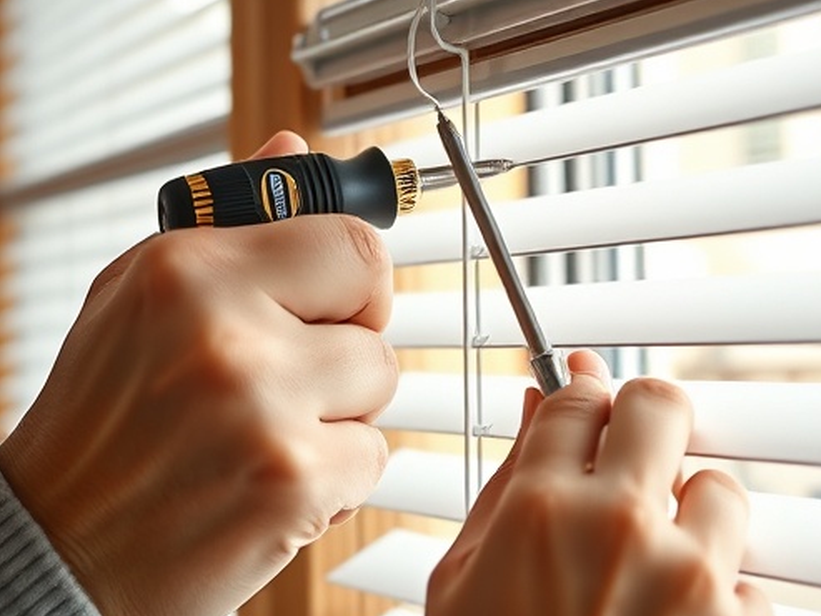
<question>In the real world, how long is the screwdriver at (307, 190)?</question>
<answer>About 6.0 inches</answer>
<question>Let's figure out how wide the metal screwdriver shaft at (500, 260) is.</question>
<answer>About 0.3 inches</answer>
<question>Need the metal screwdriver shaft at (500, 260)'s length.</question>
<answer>About 4.8 inches</answer>
